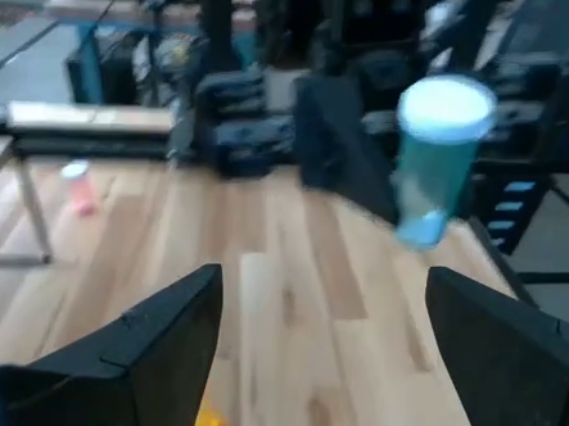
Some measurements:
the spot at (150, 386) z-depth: 63 mm
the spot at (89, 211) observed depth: 524 mm
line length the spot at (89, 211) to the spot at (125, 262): 109 mm
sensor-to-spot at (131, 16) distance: 1401 mm
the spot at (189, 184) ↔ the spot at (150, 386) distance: 544 mm
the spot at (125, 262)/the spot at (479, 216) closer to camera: the spot at (125, 262)
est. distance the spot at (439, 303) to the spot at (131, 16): 1569 mm
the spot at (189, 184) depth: 591 mm
